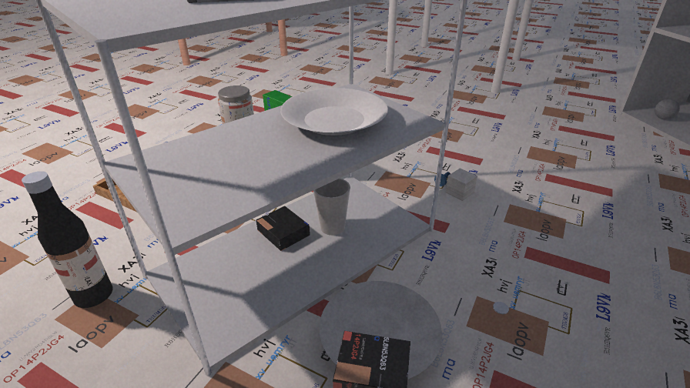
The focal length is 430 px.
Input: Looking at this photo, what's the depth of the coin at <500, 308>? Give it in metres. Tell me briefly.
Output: Roughly 0.682 m from the viewpoint.
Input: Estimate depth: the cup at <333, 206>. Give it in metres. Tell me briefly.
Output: Approximately 0.767 m.
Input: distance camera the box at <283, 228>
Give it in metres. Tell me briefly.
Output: It's about 0.791 m away.
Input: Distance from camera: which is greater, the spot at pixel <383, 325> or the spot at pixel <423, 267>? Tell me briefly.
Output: I think the spot at pixel <423, 267>.
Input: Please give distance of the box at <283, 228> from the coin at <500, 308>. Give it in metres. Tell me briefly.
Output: approx 0.396 m
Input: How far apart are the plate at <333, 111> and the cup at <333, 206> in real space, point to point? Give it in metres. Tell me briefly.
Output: Around 0.168 m.
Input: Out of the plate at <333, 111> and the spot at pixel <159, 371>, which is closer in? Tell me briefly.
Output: The spot at pixel <159, 371>, it seems.
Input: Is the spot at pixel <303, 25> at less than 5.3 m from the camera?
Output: yes
